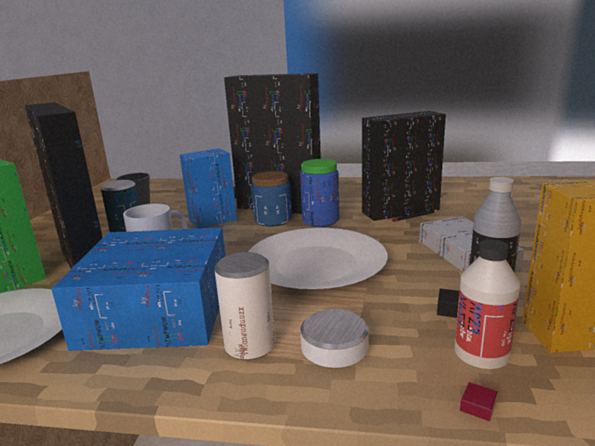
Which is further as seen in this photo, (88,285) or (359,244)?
(359,244)

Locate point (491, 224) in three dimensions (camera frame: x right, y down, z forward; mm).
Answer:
(262, 3, 625)

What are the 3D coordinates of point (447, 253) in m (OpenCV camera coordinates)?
(0.260, 0.052, 0.803)

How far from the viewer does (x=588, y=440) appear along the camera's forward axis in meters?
0.442

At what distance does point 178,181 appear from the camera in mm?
1389

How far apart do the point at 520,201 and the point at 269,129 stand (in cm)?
60.1

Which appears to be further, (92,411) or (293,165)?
(293,165)

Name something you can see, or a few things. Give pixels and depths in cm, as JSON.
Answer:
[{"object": "bottle", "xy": [487, 308], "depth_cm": 51.6}, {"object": "pencil", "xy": [413, 215], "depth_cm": 100.6}, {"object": "box", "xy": [65, 178], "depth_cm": 71.4}, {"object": "block", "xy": [478, 401], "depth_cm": 47.3}]

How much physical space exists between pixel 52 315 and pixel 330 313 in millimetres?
413

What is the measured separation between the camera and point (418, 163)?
0.988 meters

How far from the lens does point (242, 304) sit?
21.45 inches

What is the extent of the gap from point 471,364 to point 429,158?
0.543 m

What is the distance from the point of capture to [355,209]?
42.48 inches

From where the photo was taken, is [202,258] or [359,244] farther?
[359,244]

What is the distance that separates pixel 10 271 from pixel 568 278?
32.48 inches

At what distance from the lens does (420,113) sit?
39.10 inches

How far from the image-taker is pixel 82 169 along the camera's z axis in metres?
0.724

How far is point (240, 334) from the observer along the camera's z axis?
22.06 inches
